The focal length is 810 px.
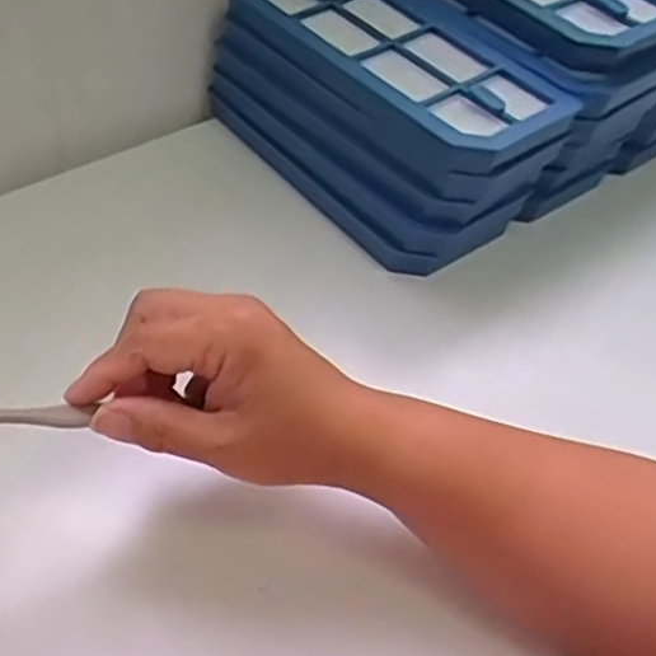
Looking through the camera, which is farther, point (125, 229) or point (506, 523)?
point (125, 229)

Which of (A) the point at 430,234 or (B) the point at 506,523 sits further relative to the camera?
(A) the point at 430,234

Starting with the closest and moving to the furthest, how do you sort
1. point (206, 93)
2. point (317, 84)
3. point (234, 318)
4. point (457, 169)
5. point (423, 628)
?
point (234, 318)
point (423, 628)
point (457, 169)
point (317, 84)
point (206, 93)

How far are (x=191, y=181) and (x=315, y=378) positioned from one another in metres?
0.35

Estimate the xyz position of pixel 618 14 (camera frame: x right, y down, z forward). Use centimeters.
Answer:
(15.7, -17.2, 48.3)

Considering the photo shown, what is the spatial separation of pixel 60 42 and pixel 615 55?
31.4 centimetres

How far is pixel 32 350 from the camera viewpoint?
609mm

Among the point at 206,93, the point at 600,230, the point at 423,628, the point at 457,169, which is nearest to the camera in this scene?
the point at 423,628

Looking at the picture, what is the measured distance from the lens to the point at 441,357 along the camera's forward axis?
67.4cm

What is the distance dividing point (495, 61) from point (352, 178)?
0.10 meters

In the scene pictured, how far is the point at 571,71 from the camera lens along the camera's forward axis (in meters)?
0.47

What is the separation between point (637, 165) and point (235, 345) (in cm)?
38.0

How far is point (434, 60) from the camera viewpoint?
49.4cm

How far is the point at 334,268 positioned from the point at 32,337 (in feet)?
0.80

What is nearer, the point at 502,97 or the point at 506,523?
the point at 506,523

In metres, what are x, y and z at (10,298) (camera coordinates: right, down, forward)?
(-0.247, -0.023, 0.603)

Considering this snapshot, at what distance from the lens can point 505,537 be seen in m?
0.33

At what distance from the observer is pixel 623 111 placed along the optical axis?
496 mm

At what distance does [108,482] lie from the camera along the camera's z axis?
38.3 cm

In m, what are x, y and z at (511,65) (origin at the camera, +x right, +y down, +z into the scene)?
(0.100, -0.146, 0.482)

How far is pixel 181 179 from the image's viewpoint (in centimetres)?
62.2

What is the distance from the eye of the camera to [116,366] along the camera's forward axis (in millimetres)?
302

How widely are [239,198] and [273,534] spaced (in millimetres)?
326
